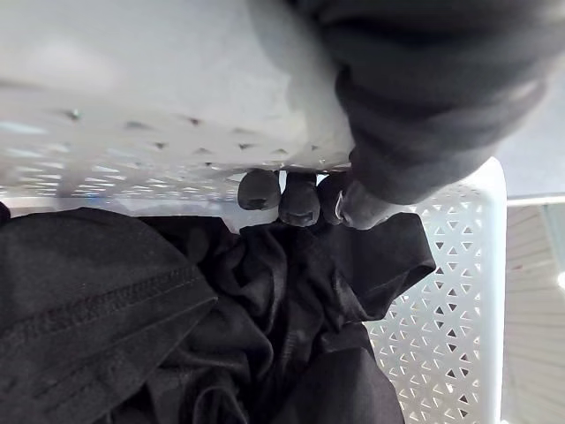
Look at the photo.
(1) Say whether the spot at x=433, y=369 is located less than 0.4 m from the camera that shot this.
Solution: Yes
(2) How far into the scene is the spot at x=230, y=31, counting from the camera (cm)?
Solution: 4.2
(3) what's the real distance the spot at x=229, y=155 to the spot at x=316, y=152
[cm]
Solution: 2.7
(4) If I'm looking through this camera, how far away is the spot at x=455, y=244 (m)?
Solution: 0.179
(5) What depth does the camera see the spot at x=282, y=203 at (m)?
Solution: 0.109
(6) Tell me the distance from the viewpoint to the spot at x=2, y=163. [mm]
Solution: 79
